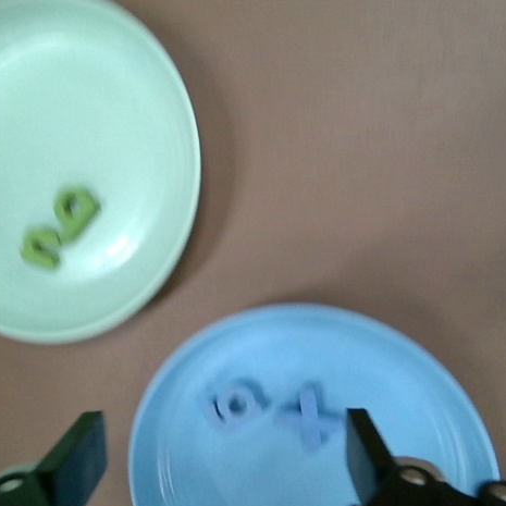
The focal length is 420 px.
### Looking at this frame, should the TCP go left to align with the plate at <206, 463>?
yes

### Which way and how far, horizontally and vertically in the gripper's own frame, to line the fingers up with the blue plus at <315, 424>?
1.8 inches to the right; 1.7 inches down

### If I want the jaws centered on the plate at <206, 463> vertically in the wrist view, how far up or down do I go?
3.0 inches down

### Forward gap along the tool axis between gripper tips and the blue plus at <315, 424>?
2.9 inches

